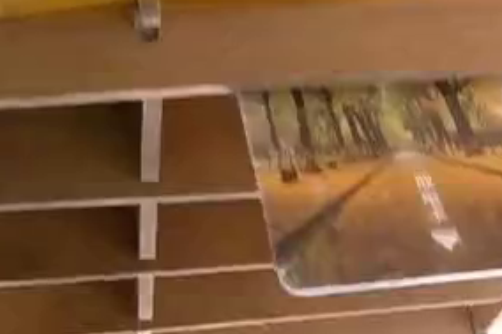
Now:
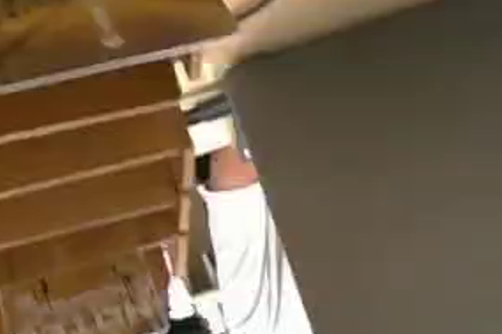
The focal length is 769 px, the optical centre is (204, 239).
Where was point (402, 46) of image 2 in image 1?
out of view
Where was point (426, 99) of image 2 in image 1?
out of view
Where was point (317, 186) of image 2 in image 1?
out of view
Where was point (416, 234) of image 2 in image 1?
out of view
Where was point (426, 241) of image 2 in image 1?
out of view
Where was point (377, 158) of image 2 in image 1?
out of view
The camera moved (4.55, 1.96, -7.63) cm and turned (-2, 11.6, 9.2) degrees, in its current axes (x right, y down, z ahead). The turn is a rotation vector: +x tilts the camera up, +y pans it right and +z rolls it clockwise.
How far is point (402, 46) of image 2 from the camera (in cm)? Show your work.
Same point in image 1: out of view, so can't triangulate
Depth by eye ≈ 46.0 cm
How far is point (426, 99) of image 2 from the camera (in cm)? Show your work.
Same point in image 1: out of view, so can't triangulate
Depth by eye ≈ 43.7 cm
